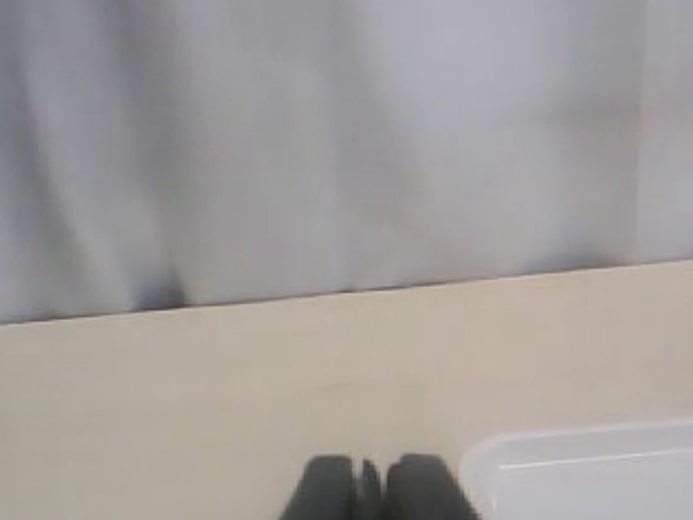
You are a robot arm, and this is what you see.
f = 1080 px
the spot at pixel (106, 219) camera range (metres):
0.722
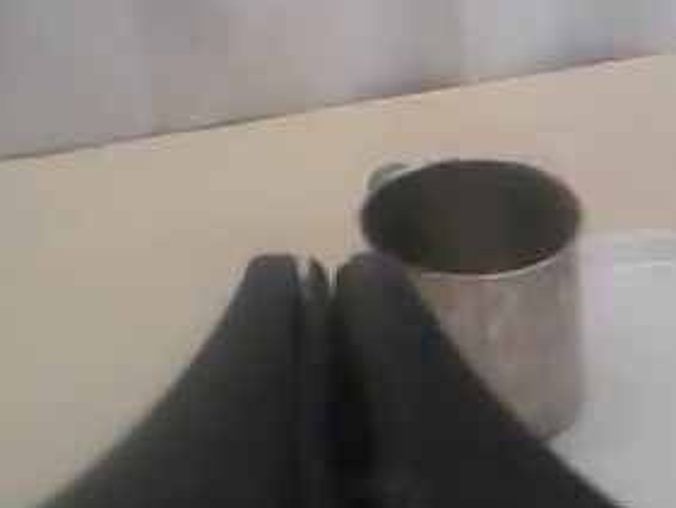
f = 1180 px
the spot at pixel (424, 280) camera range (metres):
0.422
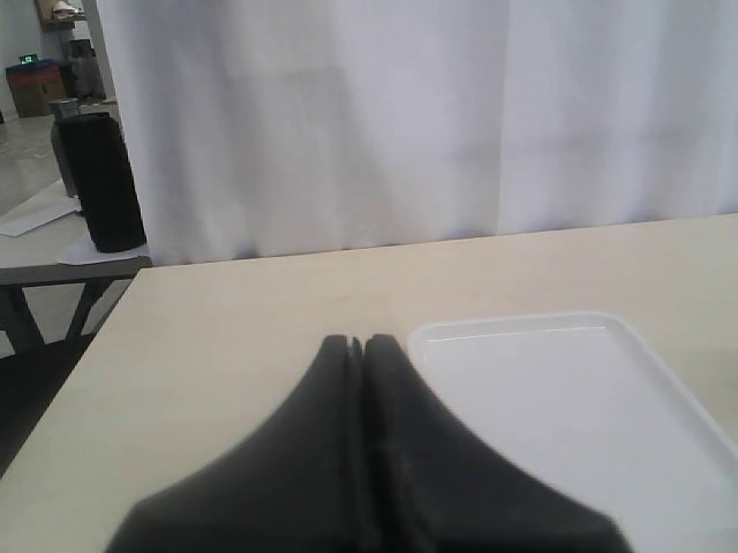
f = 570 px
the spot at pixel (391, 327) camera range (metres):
0.564
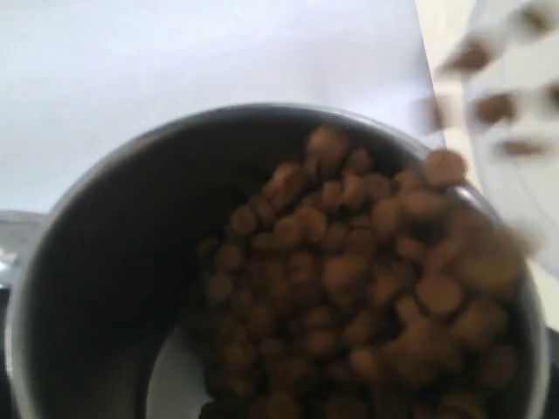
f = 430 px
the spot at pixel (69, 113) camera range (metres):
0.342
